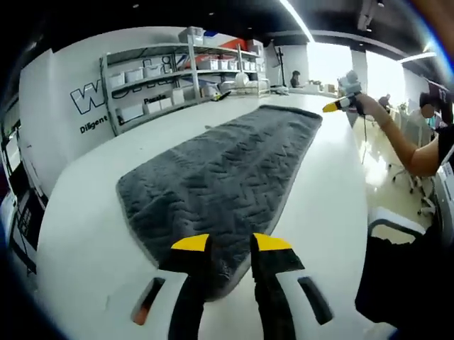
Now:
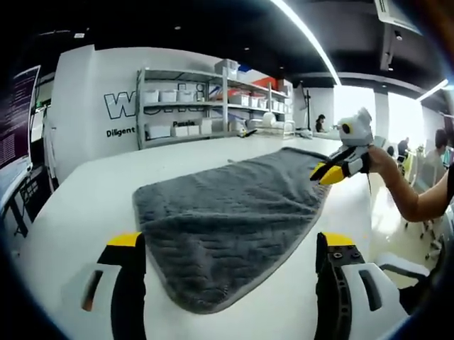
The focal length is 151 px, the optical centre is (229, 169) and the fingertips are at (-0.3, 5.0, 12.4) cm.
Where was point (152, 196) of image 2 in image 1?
[134, 183]
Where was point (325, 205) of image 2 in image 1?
[304, 161]
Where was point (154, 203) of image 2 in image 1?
[137, 190]
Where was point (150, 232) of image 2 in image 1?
[139, 224]
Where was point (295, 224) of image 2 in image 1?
[276, 185]
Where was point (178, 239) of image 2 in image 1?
[166, 225]
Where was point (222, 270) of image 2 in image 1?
[217, 250]
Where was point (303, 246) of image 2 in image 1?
[289, 206]
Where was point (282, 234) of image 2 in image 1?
[265, 197]
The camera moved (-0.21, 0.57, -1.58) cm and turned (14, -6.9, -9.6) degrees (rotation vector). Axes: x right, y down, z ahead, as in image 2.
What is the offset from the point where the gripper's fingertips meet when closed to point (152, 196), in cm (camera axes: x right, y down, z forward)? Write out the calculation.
In image 1: (134, 183)
Lens distortion: too large to triangulate
Depth ≈ 28.3 cm
Right of the camera ≈ -16.3 cm
Down from the camera ≈ 5.7 cm
Offset = (right, down, depth) - fingertips = (-16.3, 5.7, 28.3) - (-0.3, 5.0, 12.4) = (-16.0, 0.7, 15.9) cm
Would closing now pinch that exact spot? no
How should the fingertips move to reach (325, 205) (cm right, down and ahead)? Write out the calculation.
In image 1: (304, 161)
Lens distortion: too large to triangulate
Depth ≈ 24.4 cm
Right of the camera ≈ 18.8 cm
Down from the camera ≈ 7.1 cm
Offset = (right, down, depth) - fingertips = (18.8, 7.1, 24.4) - (-0.3, 5.0, 12.4) = (19.1, 2.1, 12.0) cm
Would closing now pinch that exact spot? no
